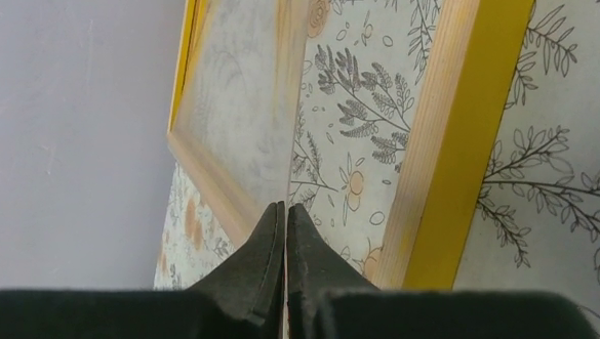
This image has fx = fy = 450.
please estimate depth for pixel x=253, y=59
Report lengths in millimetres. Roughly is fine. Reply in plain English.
About 328mm from the camera.
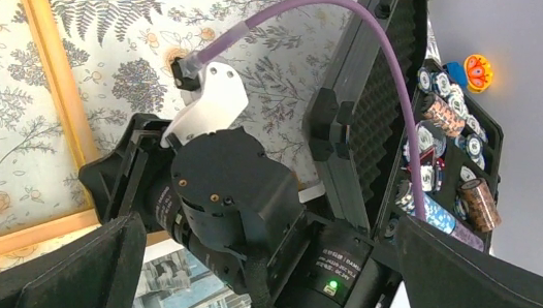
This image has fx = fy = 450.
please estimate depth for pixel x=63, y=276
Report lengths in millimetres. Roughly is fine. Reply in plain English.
About 93mm from the camera.
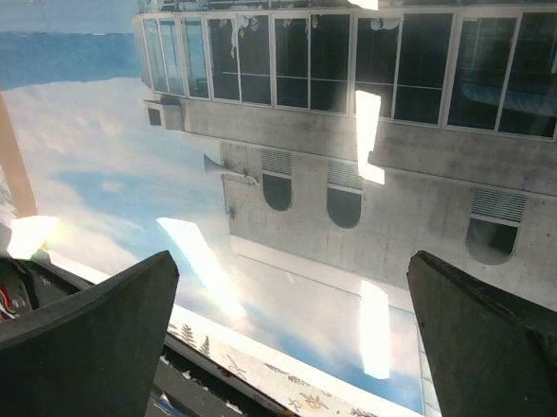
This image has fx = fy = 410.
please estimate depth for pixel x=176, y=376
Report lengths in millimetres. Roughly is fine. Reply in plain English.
About 339mm from the camera.
